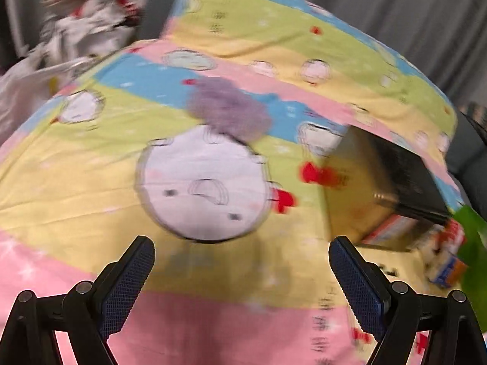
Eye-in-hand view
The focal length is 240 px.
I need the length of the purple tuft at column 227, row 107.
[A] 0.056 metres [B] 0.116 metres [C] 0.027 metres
[B]
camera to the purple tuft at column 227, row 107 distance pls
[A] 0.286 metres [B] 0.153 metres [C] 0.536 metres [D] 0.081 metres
[A]
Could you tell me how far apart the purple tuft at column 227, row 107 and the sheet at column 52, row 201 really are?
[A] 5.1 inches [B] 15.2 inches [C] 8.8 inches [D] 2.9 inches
[C]
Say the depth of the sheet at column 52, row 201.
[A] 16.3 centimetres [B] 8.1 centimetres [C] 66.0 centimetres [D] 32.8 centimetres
[A]
